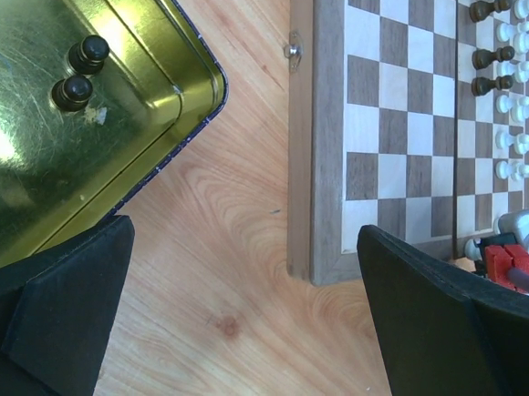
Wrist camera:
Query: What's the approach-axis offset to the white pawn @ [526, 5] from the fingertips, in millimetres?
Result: 271 millimetres
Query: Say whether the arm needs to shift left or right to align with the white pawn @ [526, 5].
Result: Right
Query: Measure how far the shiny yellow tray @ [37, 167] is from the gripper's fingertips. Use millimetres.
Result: 100 millimetres
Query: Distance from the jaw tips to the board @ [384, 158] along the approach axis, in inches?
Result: 4.1 inches
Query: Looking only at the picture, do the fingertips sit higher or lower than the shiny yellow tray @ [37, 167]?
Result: Lower
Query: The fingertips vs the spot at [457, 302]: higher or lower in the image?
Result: Higher
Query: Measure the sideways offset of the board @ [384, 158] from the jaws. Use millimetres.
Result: 94 millimetres to the right
